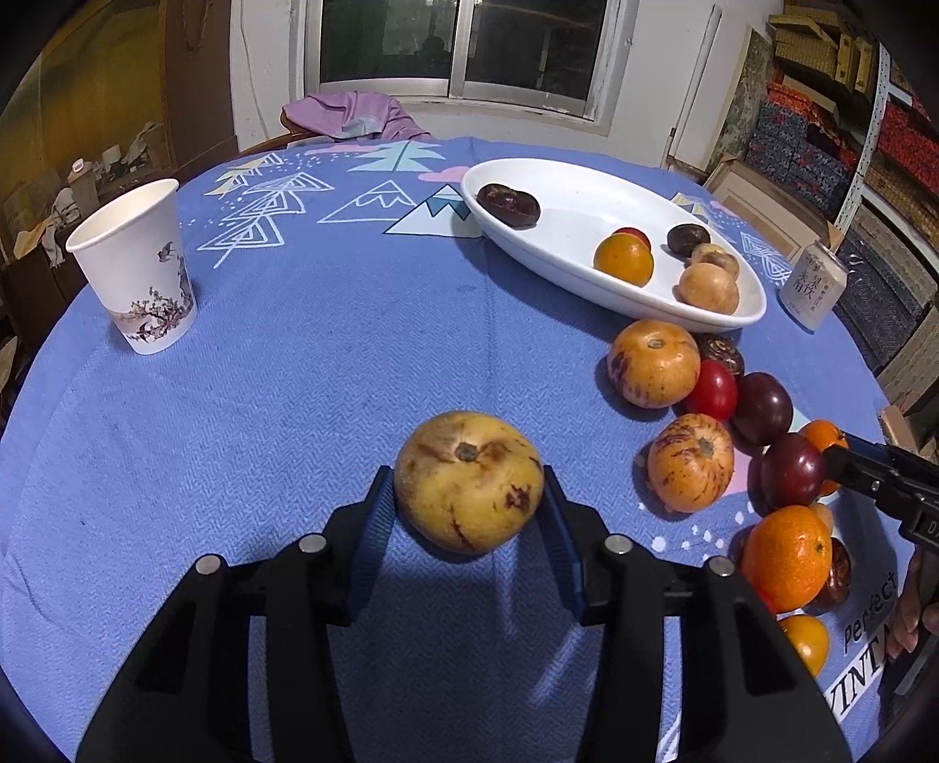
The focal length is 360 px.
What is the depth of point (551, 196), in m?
0.299
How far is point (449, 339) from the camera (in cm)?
17.6
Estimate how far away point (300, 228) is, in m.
0.240
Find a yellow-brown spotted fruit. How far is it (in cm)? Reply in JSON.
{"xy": [469, 481], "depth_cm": 9.2}
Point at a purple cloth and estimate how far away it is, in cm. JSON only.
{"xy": [353, 114], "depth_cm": 74.0}
